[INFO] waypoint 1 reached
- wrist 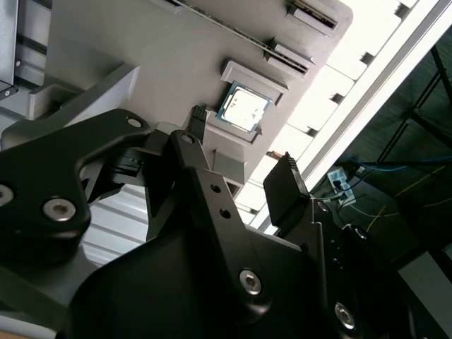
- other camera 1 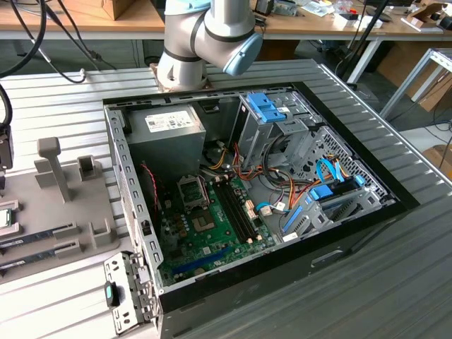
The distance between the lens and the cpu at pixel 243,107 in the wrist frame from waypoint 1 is 24.5 centimeters.
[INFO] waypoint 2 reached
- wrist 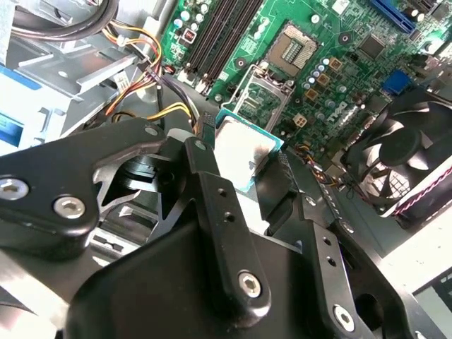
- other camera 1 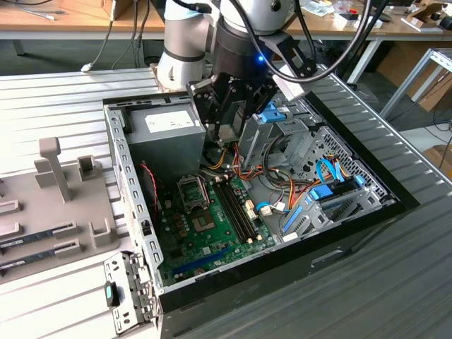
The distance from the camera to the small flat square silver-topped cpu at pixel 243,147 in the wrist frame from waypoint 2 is 14.6 centimeters.
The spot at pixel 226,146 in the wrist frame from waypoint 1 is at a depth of 28.1 centimeters.
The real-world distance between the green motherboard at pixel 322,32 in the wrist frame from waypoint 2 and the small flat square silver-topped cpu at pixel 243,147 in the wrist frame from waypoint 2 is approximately 19.6 centimeters.
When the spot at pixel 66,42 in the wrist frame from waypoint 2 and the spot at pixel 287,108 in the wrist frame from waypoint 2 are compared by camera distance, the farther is the spot at pixel 287,108 in the wrist frame from waypoint 2.
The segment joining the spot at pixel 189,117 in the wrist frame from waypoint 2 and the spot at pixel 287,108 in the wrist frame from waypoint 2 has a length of 11.2 centimeters.
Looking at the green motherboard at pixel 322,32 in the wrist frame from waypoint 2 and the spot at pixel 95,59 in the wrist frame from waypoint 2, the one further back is the green motherboard at pixel 322,32 in the wrist frame from waypoint 2.
